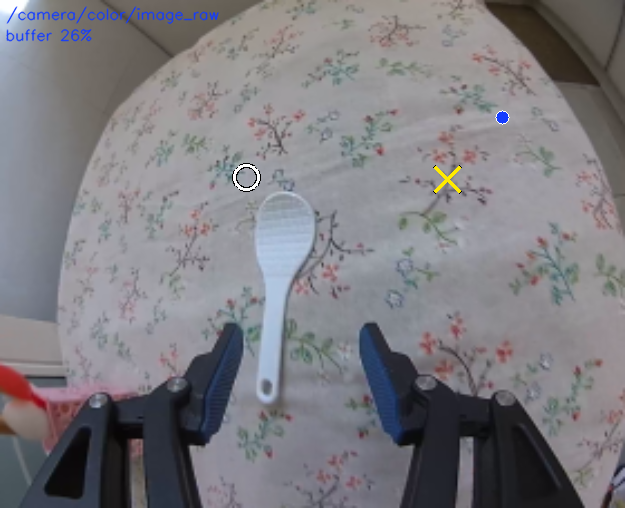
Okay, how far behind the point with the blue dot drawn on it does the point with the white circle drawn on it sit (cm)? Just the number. 6.7
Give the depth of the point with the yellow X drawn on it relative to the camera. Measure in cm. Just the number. 15.1
